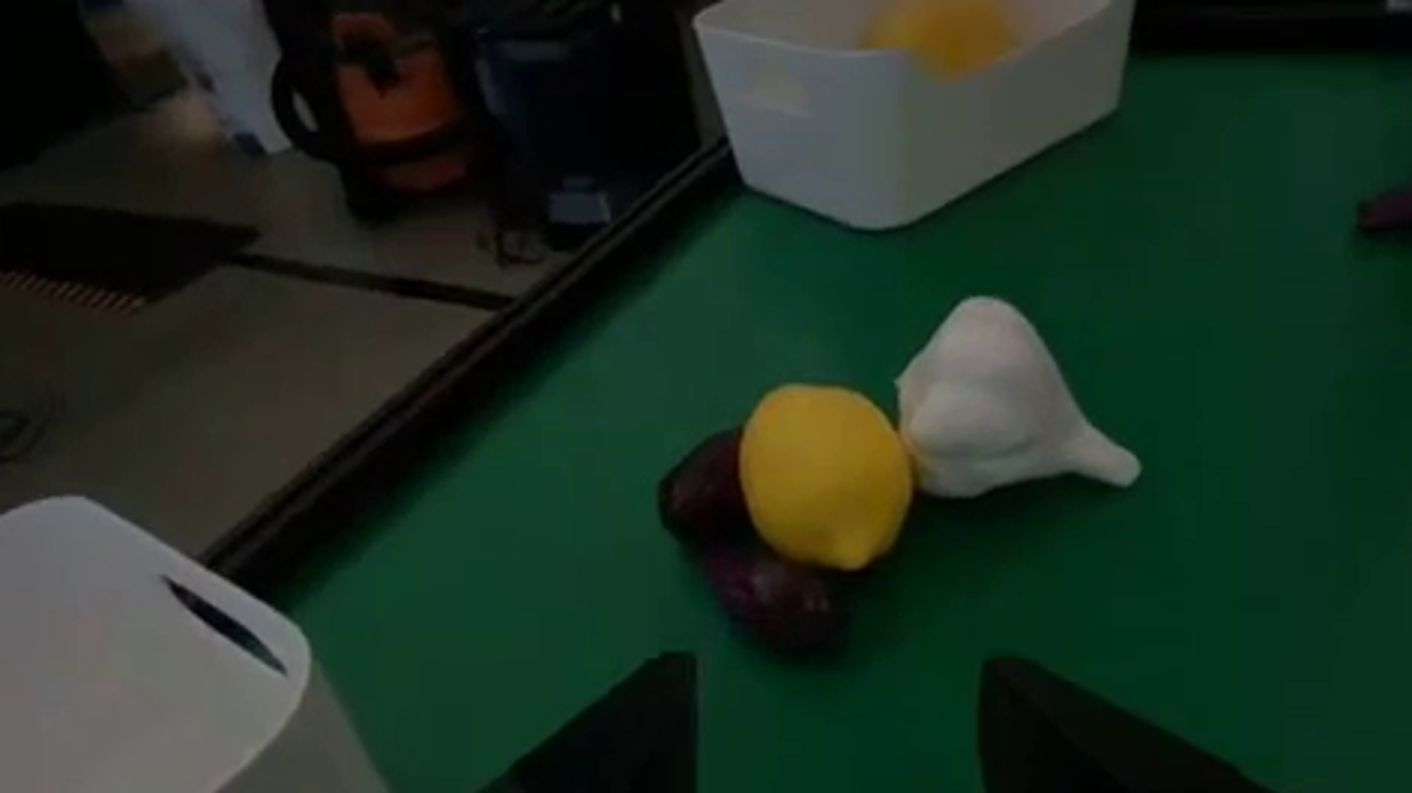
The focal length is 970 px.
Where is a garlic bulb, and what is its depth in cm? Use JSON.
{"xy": [997, 408], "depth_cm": 28.0}
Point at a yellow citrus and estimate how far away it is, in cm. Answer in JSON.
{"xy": [824, 477], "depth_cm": 27.3}
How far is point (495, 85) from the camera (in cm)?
222.4
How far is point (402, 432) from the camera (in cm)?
37.7
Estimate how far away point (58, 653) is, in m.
0.26
